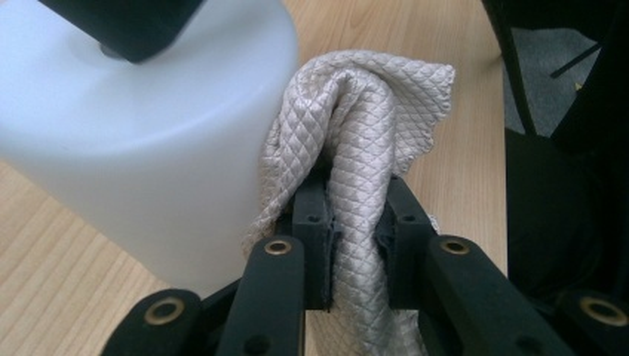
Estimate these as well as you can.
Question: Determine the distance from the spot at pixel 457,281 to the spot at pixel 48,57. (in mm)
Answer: 105 mm.

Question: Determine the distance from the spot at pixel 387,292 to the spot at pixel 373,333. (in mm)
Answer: 10 mm.

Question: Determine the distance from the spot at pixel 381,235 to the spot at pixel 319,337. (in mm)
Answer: 37 mm.

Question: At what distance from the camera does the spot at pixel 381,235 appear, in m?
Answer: 0.082 m.

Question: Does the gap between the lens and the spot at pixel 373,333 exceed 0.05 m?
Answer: Yes.

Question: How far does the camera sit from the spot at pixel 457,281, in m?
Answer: 0.059 m.

